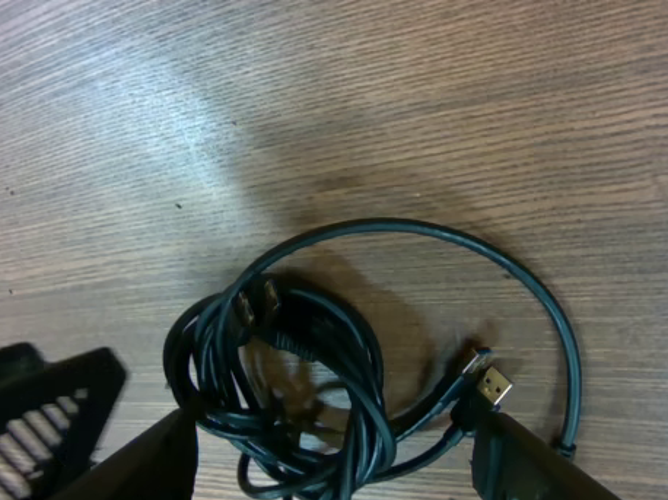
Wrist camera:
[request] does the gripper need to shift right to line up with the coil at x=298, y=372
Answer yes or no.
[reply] no
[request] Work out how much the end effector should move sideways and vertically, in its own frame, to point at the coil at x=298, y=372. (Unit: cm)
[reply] left: 2.4 centimeters, then down: 8.3 centimeters
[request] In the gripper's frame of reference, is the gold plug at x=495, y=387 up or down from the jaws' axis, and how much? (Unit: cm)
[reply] down: 6.4 centimeters
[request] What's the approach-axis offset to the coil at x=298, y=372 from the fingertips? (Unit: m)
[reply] around 0.127 meters
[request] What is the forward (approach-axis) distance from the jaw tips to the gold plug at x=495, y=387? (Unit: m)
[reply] around 0.093 meters
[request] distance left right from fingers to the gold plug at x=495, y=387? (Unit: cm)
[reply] right: 6.6 centimeters
